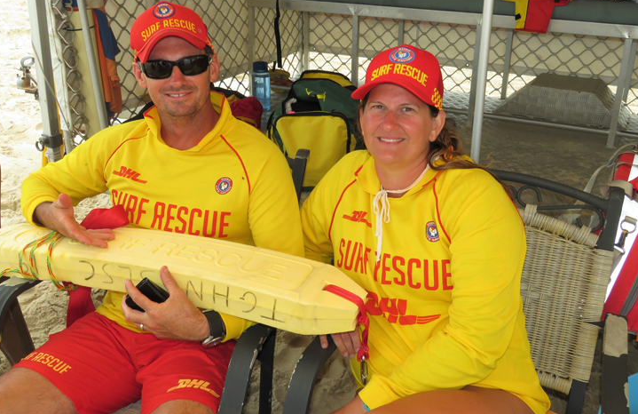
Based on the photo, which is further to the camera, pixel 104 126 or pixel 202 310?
pixel 104 126

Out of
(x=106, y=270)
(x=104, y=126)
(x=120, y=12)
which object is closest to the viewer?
(x=106, y=270)

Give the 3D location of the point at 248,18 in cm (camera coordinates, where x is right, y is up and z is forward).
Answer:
(-52, 140, 380)

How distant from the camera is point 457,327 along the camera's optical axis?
3.22 ft

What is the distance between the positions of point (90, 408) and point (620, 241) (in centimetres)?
124

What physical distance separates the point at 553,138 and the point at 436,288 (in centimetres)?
267

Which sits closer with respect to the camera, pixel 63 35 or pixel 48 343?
pixel 48 343

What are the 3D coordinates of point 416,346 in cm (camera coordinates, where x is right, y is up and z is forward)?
(21, -30, 110)

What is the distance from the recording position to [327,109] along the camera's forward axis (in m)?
2.17

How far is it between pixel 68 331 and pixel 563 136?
3.17 metres

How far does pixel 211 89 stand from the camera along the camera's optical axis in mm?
1867

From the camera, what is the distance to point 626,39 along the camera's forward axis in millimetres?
2961

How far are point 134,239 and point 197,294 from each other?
223 millimetres

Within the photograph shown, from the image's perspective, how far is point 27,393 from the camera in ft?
3.40

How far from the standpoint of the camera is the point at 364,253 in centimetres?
114

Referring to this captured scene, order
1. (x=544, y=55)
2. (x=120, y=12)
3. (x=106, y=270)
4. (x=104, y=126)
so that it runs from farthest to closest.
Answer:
1. (x=544, y=55)
2. (x=120, y=12)
3. (x=104, y=126)
4. (x=106, y=270)

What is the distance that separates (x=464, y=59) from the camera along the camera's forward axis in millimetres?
4203

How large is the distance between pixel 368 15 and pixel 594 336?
280 cm

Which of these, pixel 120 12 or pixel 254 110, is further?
pixel 120 12

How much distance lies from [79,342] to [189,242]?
35 cm

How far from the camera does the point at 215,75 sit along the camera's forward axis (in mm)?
1318

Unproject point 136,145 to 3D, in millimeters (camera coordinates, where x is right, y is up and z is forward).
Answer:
(-470, 158, 1313)

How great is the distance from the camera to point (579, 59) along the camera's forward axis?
383 cm
